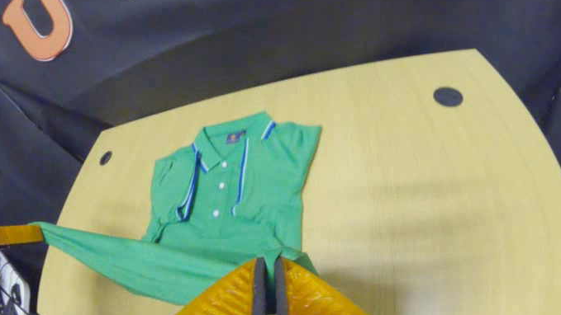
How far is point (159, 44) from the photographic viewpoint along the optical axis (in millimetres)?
486

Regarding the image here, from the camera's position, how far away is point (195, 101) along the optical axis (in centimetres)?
64.8

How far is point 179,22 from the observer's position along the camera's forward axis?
439 millimetres

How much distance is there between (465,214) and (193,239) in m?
0.397

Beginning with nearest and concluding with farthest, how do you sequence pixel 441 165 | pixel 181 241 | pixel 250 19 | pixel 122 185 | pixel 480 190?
pixel 480 190
pixel 441 165
pixel 181 241
pixel 250 19
pixel 122 185

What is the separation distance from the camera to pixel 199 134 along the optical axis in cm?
54.0

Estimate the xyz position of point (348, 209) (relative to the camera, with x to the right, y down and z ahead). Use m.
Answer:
(0.093, 0.080, 0.347)

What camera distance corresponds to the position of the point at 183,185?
471 mm

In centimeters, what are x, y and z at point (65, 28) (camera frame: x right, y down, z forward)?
(-52.7, -36.0, 41.2)

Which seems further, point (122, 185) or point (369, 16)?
point (122, 185)

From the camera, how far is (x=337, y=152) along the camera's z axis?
41.4 centimetres

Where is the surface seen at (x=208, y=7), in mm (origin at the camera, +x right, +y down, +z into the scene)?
(-131, -322, 411)

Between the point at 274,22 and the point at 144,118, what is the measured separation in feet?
1.645

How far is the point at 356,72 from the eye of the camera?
0.524 metres

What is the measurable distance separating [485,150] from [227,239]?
16.49 inches

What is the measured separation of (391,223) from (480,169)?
0.163 metres

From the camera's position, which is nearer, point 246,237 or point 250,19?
point 246,237

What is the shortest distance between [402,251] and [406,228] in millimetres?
34

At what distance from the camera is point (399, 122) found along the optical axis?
0.406m

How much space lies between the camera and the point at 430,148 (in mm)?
355

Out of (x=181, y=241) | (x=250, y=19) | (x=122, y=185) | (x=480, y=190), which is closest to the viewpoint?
(x=480, y=190)

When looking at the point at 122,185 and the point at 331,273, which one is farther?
the point at 122,185

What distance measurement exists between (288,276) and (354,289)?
206 mm
